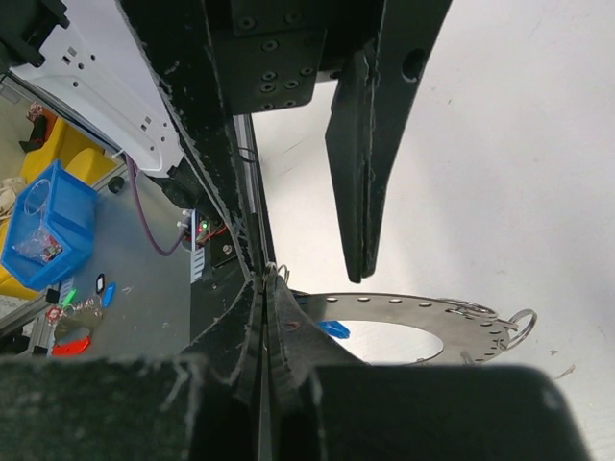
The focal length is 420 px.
- range to the spot at pixel 60,257: 771 millimeters.
- range to the spot at pixel 525,275: 380 millimeters.
- range to the spot at pixel 213,117: 121 millimeters.
- range to the spot at pixel 39,61: 369 millimeters.
